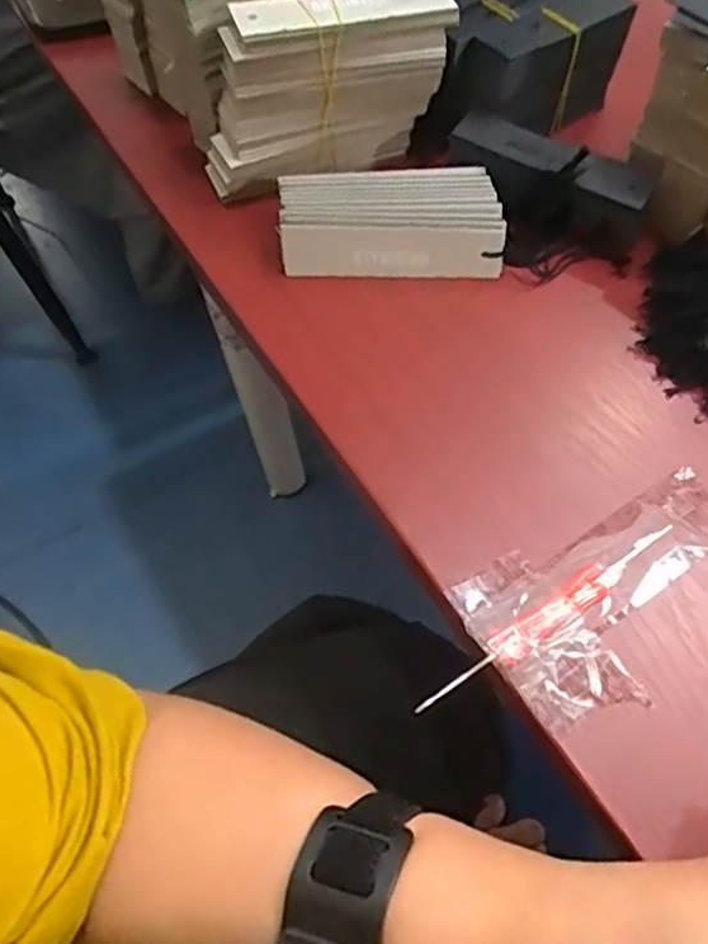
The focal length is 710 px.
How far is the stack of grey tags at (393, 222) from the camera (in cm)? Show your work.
Endpoints: (279, 222), (506, 222)
True span ~ 13.6 cm
Span in the image = 506 - 279 = 227 px
Distance from the camera = focal length * true span / span in the image = 710 * 13.6 / 227 = 42.5 cm
